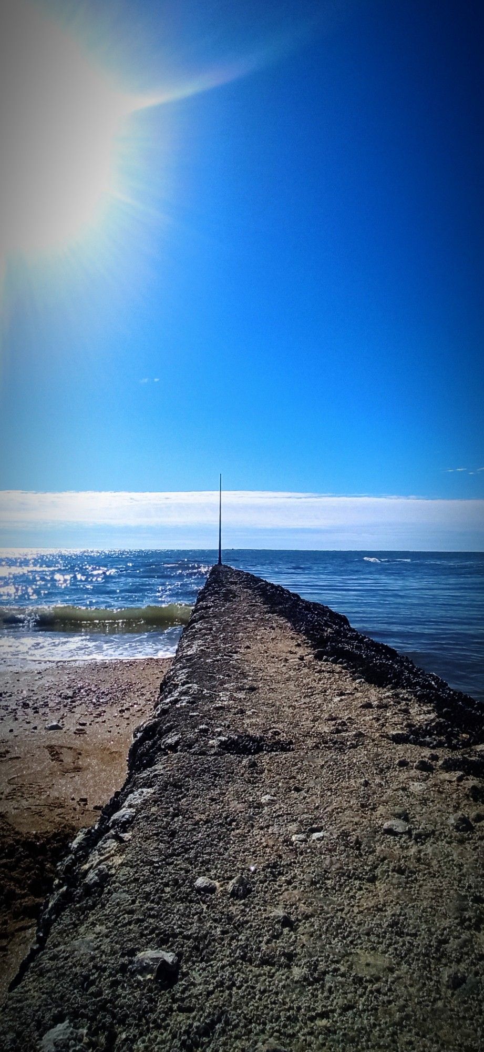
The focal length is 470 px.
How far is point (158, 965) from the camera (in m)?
1.69
